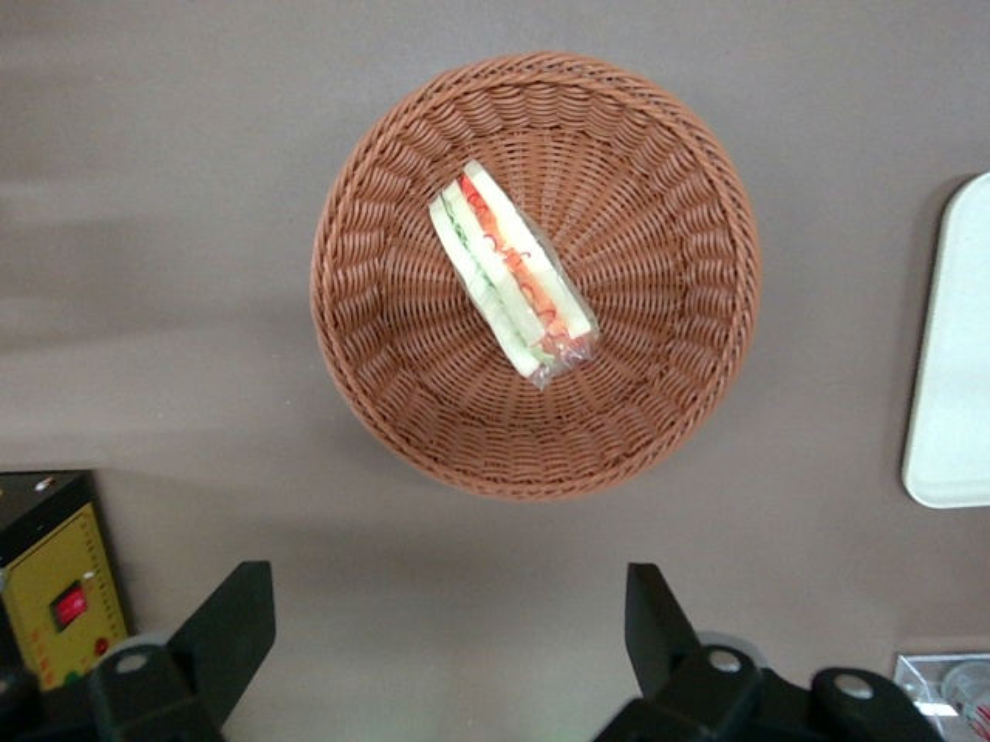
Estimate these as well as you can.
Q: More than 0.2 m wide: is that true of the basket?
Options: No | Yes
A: Yes
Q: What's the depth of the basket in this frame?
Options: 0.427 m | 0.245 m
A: 0.427 m
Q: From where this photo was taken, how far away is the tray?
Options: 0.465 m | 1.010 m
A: 0.465 m
